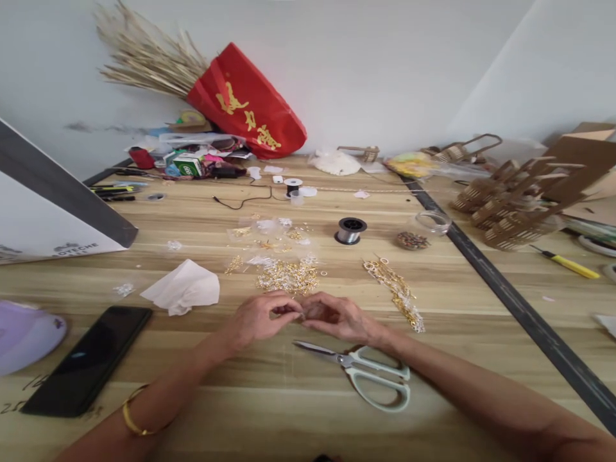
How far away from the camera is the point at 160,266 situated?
419 millimetres

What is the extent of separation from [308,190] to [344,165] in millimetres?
285

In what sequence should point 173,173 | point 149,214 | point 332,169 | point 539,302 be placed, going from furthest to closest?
point 332,169 > point 173,173 > point 149,214 > point 539,302

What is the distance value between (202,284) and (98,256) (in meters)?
0.30

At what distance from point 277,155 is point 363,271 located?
800 mm

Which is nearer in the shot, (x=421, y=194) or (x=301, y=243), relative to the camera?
(x=301, y=243)

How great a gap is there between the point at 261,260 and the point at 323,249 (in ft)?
0.50

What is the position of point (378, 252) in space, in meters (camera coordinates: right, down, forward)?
(0.173, 0.069, 0.493)

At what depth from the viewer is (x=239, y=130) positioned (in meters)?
0.79

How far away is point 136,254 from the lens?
1.466 feet

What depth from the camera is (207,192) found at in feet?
2.16

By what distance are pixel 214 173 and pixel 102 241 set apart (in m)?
0.45

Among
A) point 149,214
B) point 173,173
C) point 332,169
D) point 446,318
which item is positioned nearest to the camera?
point 446,318

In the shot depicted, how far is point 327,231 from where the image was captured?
0.54 m

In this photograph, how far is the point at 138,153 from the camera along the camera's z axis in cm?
71.7

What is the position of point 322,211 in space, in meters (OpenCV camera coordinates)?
(0.044, -0.077, 0.614)

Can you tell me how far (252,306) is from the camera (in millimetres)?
260

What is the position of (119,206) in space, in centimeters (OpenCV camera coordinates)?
(-57.0, -9.8, 57.9)

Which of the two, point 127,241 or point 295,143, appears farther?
point 295,143

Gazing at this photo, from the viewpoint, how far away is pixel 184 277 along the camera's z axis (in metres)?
0.38

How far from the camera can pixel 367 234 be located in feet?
1.78

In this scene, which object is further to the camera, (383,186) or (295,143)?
(295,143)

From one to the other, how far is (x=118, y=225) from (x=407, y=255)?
689 mm
